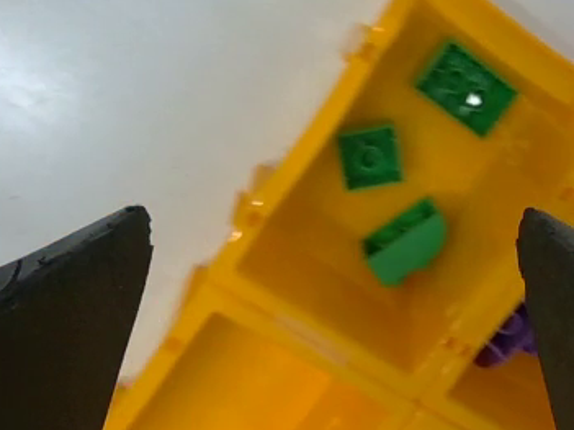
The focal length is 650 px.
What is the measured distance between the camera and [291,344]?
304 mm

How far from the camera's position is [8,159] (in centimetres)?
35.6

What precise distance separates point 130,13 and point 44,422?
0.263m

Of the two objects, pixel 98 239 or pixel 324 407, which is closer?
pixel 98 239

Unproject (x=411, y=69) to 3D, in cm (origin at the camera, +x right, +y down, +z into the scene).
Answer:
(6.6, -7.7, 33.2)

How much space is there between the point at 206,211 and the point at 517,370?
0.211 metres

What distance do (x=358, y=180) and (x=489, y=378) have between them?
0.471ft

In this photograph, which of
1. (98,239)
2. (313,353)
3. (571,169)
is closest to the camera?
(98,239)

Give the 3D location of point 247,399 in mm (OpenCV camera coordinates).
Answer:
(-22, 109, 401)

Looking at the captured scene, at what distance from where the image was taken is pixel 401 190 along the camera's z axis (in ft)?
1.169

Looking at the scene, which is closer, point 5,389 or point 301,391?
point 5,389

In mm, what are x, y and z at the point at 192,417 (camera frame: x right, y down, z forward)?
(-55, 119, 404)

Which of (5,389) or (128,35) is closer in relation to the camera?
(5,389)

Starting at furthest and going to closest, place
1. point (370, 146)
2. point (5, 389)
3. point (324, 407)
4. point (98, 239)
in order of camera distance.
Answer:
point (324, 407)
point (370, 146)
point (98, 239)
point (5, 389)

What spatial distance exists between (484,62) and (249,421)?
0.827ft

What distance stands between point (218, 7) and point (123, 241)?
22.1 cm

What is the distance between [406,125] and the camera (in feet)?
1.124

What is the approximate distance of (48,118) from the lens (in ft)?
1.143

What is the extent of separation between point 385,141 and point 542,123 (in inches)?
3.29

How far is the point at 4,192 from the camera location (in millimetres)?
362

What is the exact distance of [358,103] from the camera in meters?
0.338

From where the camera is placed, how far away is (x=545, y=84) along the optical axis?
298 millimetres

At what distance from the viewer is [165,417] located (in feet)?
1.322
